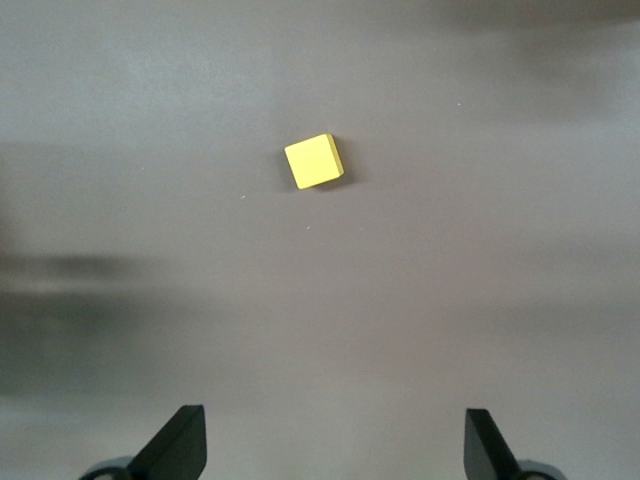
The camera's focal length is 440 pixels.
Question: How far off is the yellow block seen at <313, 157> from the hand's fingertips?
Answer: 37.5 centimeters

